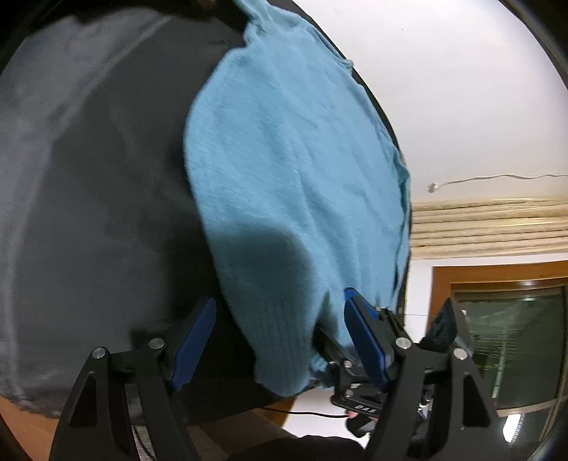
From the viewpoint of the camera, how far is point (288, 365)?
0.134 m

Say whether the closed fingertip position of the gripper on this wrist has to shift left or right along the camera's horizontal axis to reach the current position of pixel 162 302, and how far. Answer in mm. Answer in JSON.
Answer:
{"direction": "left", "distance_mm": 65}

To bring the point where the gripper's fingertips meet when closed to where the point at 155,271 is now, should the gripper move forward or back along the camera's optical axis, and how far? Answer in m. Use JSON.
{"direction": "back", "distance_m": 0.028}

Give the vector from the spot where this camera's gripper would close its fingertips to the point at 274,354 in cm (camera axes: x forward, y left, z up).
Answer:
(0.5, 0.4, -4.4)

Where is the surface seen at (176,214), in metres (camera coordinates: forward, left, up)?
(0.113, 0.059, 0.014)

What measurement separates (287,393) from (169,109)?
0.217m

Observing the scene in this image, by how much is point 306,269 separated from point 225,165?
0.268ft

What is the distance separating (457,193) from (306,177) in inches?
51.38

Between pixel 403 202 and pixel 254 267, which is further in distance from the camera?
pixel 403 202

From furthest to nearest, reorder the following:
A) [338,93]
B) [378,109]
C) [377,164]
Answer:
[378,109], [377,164], [338,93]

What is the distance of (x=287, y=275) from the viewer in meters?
0.127

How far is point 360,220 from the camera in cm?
27.5

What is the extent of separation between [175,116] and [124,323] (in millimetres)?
124

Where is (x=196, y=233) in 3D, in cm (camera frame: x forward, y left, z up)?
(12.2, 4.9, 0.4)

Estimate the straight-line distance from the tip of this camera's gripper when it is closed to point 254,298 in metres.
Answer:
0.017

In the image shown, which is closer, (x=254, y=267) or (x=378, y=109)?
(x=254, y=267)

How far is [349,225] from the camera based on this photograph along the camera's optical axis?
0.787 ft

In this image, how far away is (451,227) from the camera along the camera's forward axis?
3.078 ft

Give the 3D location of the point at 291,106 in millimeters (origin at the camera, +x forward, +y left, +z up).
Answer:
(180, -11, 127)

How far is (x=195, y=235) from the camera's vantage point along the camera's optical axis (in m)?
0.122

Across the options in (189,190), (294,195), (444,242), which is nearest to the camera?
(189,190)

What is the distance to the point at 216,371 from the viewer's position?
12.8 cm

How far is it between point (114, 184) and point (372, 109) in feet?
1.510

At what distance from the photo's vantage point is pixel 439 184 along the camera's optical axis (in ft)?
3.278

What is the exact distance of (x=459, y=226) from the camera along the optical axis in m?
0.903

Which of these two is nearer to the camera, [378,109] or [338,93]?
[338,93]

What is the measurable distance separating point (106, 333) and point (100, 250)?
0.141 ft
